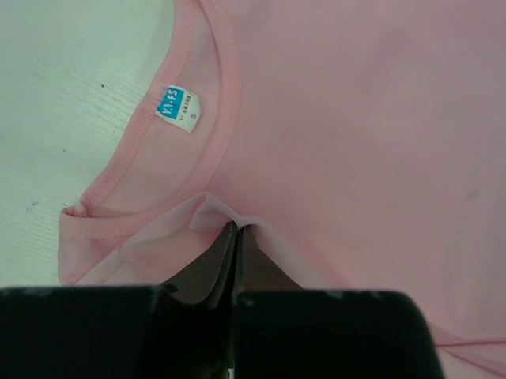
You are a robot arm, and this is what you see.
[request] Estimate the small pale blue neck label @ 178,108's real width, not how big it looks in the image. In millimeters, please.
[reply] approximately 26 millimeters
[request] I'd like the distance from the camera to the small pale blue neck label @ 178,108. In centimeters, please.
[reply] approximately 21.2 centimeters
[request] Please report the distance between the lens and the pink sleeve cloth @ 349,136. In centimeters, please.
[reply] approximately 23.9 centimeters
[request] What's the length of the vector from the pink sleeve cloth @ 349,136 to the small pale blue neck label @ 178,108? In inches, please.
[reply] approximately 5.1 inches
